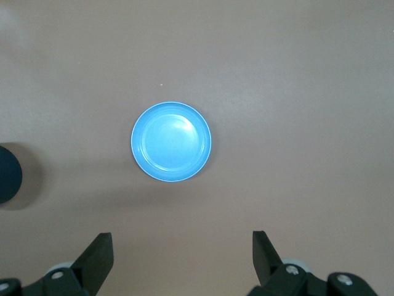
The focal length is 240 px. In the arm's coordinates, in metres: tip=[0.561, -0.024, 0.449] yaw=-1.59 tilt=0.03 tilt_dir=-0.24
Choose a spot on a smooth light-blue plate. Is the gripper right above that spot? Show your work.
Smooth light-blue plate: at (171, 140)
Spot straight below the gripper: (191, 158)
Error right in the image ≈ -0.049 m
Error up in the image ≈ 0.044 m
Image right, in the arm's axes = (cos(yaw), sin(yaw)) = (cos(-1.59), sin(-1.59)) = (-0.019, -1.000)
Image up, in the arm's axes = (-sin(yaw), cos(yaw)) = (1.000, -0.019)
Move = error right × image right + error up × image up = -0.049 × (-0.019, -1.000) + 0.044 × (1.000, -0.019) = (0.045, 0.048) m
Target = tip + move = (0.561, -0.024) + (0.045, 0.048) = (0.606, 0.024) m
Length of the move = √(0.045² + 0.048²) = 0.066 m
Lined up (within 0.02 m)? 0.066 ≥ 0.02, so no
